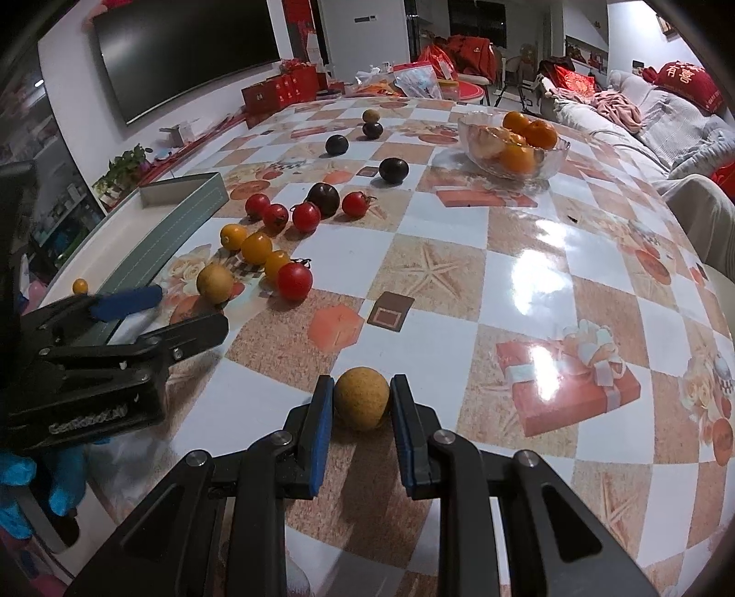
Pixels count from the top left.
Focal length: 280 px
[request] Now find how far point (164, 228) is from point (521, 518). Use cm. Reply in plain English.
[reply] It's about 29.0cm.
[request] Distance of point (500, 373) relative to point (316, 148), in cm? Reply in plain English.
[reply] My estimate is 34.0cm.
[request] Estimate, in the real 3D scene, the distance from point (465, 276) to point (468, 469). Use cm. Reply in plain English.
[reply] ~12.4cm
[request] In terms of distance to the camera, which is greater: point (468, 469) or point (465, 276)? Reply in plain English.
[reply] The more distant is point (465, 276).
